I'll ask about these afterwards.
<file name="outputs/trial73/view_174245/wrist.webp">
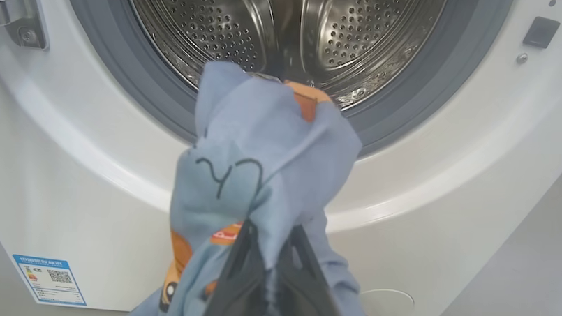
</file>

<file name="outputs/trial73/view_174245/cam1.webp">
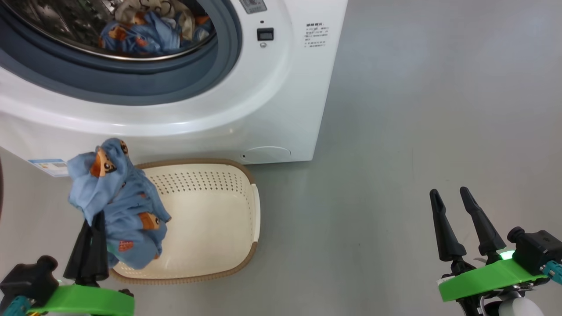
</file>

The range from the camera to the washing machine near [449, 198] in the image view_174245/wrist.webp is 349 millimetres.
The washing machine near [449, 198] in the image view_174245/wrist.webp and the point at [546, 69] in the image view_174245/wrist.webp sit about 144 millimetres from each other.
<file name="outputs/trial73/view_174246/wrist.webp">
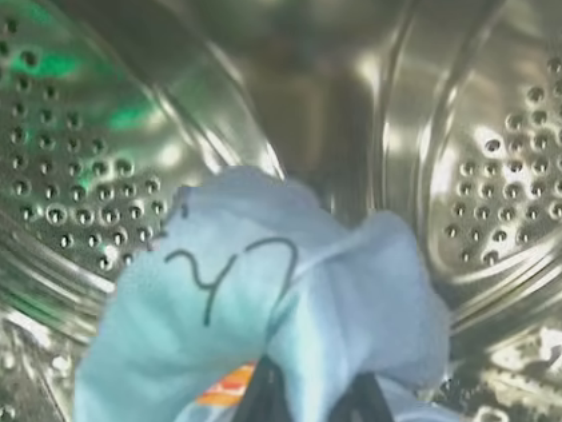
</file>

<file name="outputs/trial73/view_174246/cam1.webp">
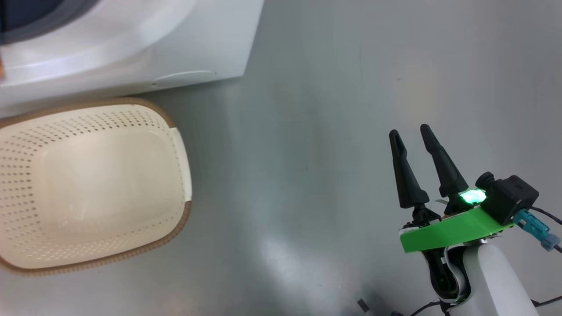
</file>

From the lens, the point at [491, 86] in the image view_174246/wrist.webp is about 349 millimetres away.
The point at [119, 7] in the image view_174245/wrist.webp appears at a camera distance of 278 millimetres.
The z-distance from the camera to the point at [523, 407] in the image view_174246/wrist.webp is 374 millimetres.
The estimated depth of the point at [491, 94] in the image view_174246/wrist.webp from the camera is 352 millimetres.
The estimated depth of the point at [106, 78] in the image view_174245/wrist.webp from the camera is 281 millimetres.
